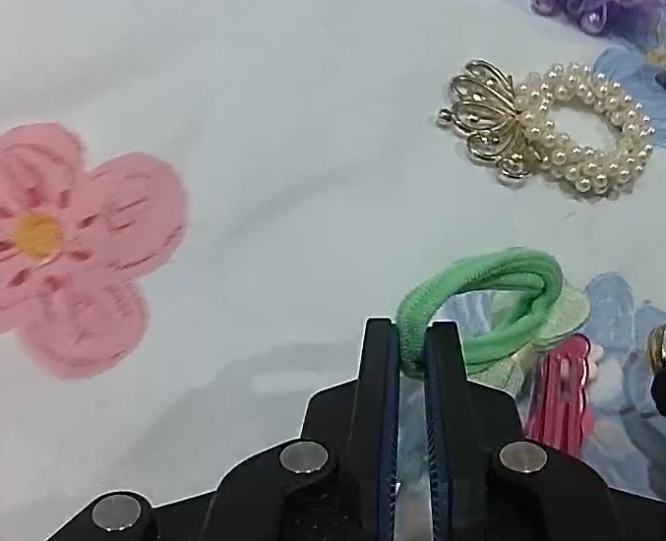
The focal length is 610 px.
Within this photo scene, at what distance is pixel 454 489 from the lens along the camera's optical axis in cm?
7.8

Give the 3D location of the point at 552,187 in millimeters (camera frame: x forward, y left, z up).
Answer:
(205, -78, 29)

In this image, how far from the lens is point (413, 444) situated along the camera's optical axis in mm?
160

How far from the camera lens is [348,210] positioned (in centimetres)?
18.7

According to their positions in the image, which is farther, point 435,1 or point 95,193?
point 435,1

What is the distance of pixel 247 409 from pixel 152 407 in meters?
0.025

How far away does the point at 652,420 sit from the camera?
0.177 meters

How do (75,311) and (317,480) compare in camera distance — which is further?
(75,311)

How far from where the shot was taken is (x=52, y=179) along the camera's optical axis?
17.3cm

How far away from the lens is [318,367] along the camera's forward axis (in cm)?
16.6

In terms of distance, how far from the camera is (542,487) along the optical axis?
0.074m

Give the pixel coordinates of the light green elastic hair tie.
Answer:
(484,300)

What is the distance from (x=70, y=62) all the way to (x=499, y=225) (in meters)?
0.157

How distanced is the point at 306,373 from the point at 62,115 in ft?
0.371

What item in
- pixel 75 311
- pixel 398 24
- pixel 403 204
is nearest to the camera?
pixel 75 311

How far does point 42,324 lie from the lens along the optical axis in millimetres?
156

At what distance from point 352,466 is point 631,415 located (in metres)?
0.134

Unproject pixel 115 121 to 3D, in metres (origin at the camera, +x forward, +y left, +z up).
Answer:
(0.184, 0.071, 0.046)
